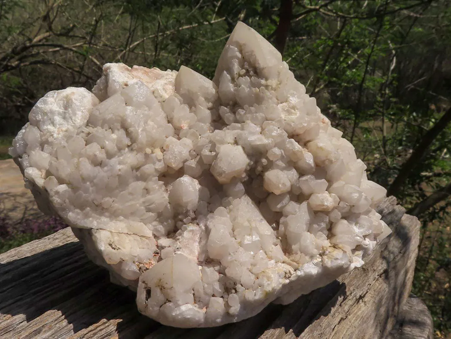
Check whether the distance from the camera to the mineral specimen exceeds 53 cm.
no
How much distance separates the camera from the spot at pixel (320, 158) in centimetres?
29.4
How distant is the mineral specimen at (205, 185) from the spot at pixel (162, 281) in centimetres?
5.6
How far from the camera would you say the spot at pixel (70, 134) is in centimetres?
28.5
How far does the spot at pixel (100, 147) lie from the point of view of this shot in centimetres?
28.0
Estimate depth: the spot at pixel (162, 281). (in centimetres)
27.0
